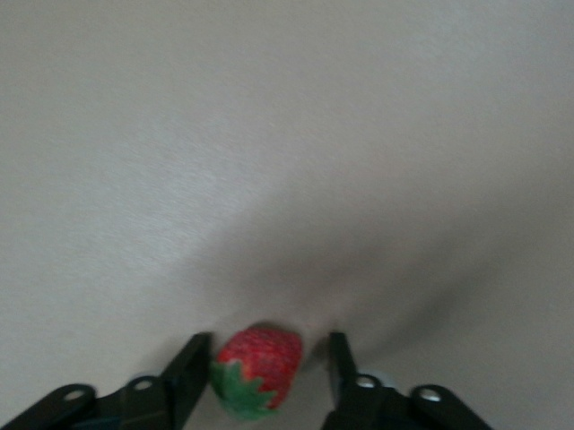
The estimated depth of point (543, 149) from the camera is 0.156 m.
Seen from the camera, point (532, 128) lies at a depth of 0.157 m.
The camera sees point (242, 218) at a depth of 0.151 m.
